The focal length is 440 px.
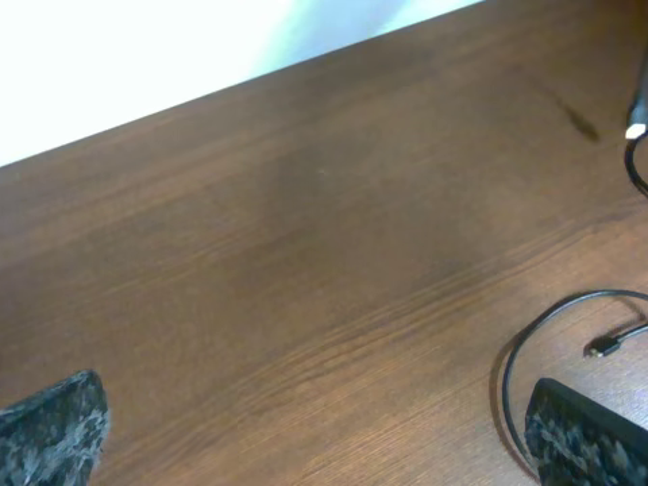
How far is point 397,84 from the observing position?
2.060 feet

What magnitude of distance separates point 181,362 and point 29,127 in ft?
1.158

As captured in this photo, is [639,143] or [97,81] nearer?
[97,81]

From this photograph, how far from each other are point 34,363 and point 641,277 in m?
0.643

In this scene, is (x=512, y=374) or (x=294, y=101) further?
(x=294, y=101)

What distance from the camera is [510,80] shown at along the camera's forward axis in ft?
2.080

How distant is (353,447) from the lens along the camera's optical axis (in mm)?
393

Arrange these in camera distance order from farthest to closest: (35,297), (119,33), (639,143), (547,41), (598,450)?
(547,41) → (639,143) → (119,33) → (35,297) → (598,450)

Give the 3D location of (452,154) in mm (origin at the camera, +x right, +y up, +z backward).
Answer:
(166, 114, -563)

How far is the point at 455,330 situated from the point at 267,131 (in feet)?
1.123

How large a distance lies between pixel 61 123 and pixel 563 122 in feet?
2.158

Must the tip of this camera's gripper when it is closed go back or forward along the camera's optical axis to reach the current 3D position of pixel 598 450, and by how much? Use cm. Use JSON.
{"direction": "back", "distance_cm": 2.1}

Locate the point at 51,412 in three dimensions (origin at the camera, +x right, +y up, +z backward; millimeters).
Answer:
(-47, -29, -75)

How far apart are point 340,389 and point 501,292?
0.201m

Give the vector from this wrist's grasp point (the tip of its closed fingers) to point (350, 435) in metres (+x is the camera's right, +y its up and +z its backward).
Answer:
(0.025, -0.141, -0.302)

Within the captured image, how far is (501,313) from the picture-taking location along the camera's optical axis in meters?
0.456

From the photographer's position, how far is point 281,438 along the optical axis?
15.60 inches

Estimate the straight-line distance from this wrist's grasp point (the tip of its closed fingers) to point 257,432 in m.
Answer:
0.339

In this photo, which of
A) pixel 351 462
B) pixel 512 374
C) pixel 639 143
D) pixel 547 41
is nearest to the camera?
pixel 351 462

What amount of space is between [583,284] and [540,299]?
0.055 metres

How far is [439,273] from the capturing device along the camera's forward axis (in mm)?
479

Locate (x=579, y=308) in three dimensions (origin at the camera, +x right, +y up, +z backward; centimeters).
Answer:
(27.0, -6.9, -45.9)

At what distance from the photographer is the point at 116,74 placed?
20.97 inches

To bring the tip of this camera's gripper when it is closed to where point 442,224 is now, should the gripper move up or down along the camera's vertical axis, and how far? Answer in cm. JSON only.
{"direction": "up", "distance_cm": 5.5}

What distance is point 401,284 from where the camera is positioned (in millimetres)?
473

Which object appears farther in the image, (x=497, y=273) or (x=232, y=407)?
(x=497, y=273)

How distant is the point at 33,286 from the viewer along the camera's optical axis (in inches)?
18.49
